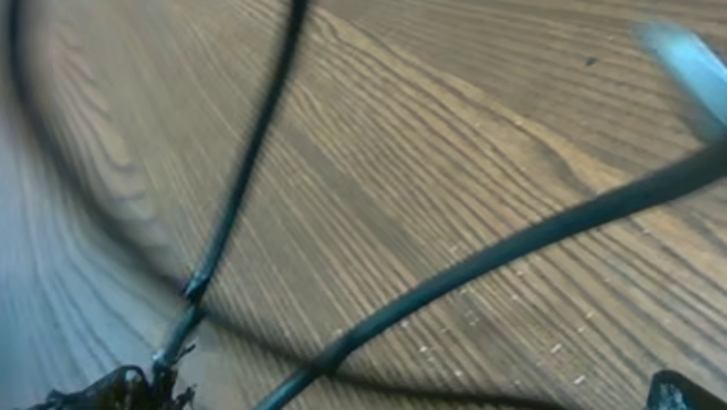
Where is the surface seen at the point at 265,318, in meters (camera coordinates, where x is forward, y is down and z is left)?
(0.268, 0.048, 0.041)

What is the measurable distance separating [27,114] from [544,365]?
1.718ft

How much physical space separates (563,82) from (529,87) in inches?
0.61

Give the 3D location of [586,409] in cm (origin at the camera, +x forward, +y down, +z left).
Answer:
(18.0, 6.1, -6.6)

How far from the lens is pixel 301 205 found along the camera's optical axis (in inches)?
11.85

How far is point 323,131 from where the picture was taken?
0.328 meters

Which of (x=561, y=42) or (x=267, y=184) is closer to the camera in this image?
(x=561, y=42)

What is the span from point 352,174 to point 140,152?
0.608 feet

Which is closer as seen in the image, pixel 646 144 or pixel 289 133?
pixel 646 144

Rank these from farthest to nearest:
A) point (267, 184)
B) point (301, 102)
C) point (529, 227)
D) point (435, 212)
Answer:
1. point (301, 102)
2. point (267, 184)
3. point (435, 212)
4. point (529, 227)

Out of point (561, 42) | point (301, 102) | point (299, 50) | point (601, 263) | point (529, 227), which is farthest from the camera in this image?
point (299, 50)

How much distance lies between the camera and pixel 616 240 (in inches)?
8.14

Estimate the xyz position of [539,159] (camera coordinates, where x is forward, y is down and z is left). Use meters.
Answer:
(0.244, -0.018, -0.072)

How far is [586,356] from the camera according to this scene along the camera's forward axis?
0.189 m

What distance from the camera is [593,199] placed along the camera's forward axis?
0.724 feet

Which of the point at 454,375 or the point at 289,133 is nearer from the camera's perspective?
the point at 454,375

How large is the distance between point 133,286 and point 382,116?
0.155m

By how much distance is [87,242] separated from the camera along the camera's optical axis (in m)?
0.375

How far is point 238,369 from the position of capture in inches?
10.17

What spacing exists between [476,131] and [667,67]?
0.084 m

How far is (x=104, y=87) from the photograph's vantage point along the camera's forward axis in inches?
20.16

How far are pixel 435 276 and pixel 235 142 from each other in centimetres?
17.6

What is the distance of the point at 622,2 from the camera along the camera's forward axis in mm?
275
